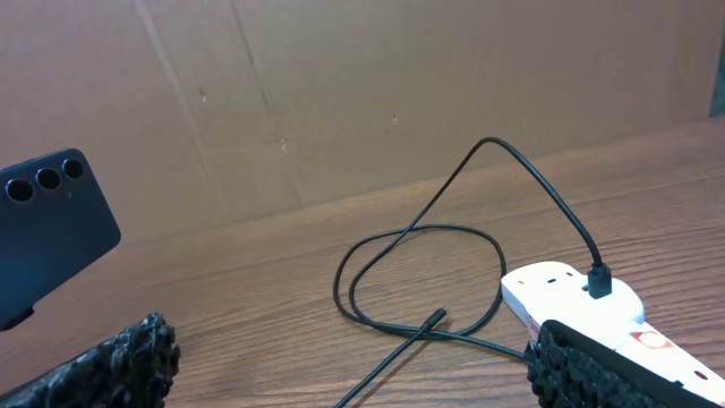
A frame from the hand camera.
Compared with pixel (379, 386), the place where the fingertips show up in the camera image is higher.
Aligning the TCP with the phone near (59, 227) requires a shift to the left.
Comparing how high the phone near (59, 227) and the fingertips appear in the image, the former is higher.
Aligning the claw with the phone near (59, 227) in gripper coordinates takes 0.19 meters left and 0.04 meters down.
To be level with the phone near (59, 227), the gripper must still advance 0.13 meters.
